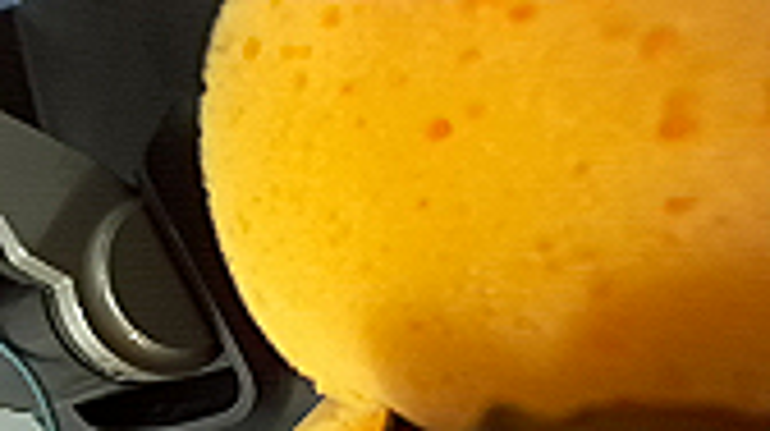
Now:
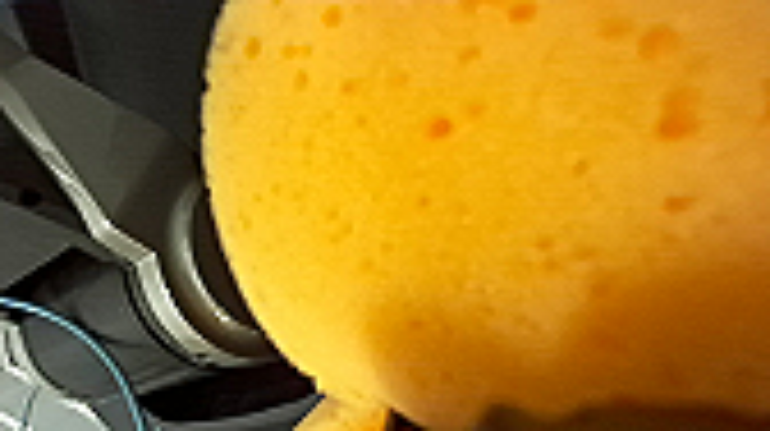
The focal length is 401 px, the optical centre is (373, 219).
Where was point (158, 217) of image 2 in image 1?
[77, 244]
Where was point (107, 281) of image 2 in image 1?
[28, 303]
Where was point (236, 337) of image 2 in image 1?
[149, 355]
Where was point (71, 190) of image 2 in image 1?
out of view
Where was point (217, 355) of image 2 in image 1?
[132, 373]
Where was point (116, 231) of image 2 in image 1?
[33, 259]
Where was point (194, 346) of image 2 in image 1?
[109, 364]
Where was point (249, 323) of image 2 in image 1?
[163, 343]
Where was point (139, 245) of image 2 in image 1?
[56, 272]
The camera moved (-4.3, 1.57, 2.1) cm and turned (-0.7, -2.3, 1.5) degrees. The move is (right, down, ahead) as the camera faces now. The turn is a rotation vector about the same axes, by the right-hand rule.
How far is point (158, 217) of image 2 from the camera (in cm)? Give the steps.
Same point in image 1: (77, 244)
Lens distortion: small
Without the rotation = (77, 244) rotated by (0.7, 2.3, -1.5) degrees = (102, 246)
Disparity in x = 102 − 158 = -56 px
Pixels from centre = 102 − 373 = -271 px
Depth = (focal length × move right − pixels from centre × move ahead) / disparity = (401 × (-4.3) − (-271) × 2.1) / (-56) = (-1724.3 − (-569.1)) / (-56) = -1155.2 / (-56) = 20.6 cm
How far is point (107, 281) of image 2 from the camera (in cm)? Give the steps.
Same point in image 1: (28, 303)
Lens distortion: small
Without the rotation = (28, 303) rotated by (0.7, 2.3, -1.5) degrees = (58, 304)
Disparity in x = 58 − 107 = -49 px
Pixels from centre = 58 − 373 = -315 px
Depth = (focal length × move right − pixels from centre × move ahead) / disparity = (401 × (-4.3) − (-315) × 2.1) / (-49) = (-1724.3 − (-661.5)) / (-49) = -1062.8 / (-49) = 21.7 cm
